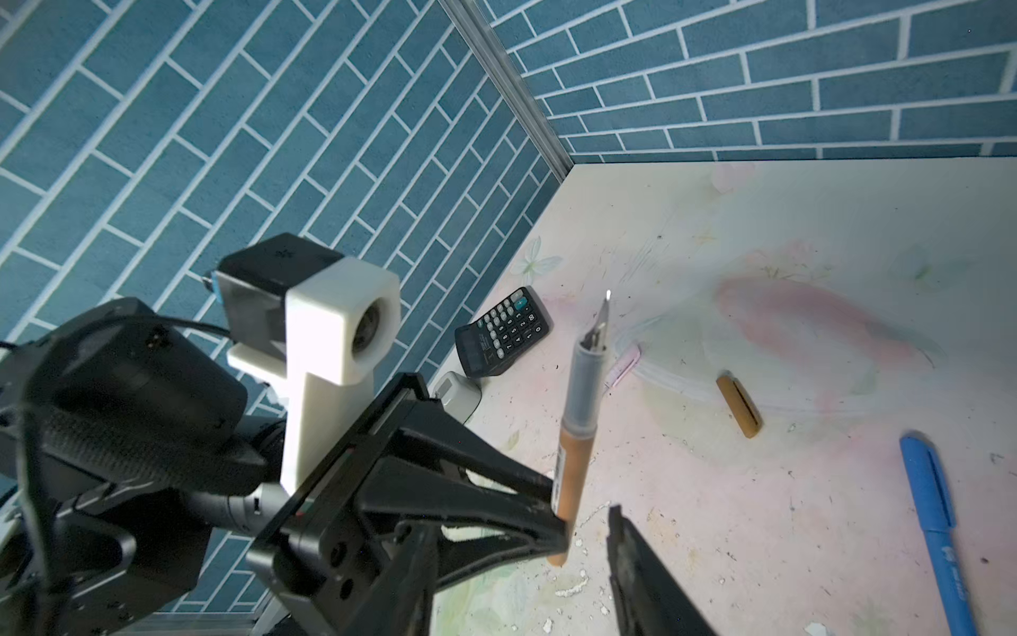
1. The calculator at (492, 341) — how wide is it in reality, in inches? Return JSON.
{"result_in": 6.0}
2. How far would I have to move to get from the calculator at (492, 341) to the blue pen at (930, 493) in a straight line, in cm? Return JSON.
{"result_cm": 46.8}
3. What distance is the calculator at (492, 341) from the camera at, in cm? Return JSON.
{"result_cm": 57.2}
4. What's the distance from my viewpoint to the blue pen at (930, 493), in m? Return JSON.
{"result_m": 0.242}
